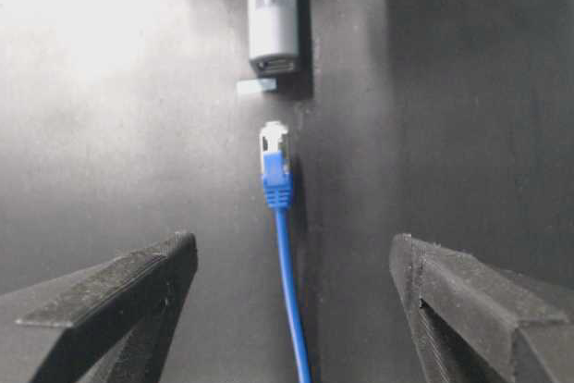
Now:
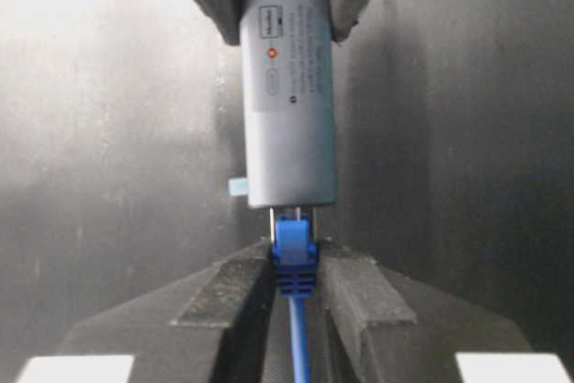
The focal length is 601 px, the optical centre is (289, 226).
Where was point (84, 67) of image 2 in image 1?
out of view
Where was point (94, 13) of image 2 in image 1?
out of view
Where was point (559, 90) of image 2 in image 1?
out of view
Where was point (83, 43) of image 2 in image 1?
out of view
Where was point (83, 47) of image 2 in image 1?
out of view
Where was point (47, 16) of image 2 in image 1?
out of view
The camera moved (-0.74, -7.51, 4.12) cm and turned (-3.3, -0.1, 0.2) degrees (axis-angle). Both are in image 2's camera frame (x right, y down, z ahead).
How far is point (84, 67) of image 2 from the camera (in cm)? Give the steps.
In image 1: out of view, so can't triangulate
Estimated depth ≈ 23.8 cm
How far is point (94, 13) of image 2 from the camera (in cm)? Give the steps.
In image 1: out of view, so can't triangulate
Estimated depth ≈ 24.0 cm
